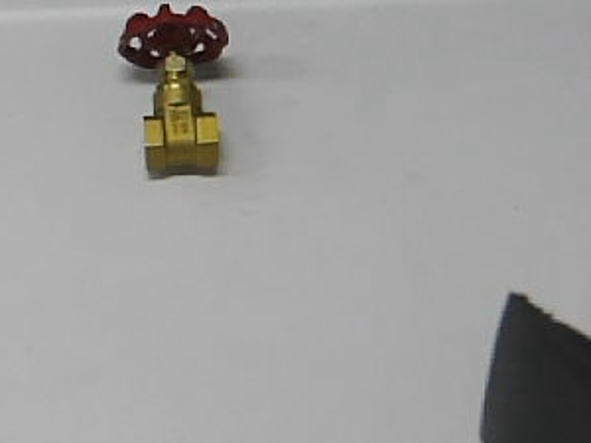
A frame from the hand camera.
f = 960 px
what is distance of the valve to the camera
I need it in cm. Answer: 42.8 cm
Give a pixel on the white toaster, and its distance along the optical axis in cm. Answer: not in frame
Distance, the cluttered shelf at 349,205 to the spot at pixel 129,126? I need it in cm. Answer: not in the image
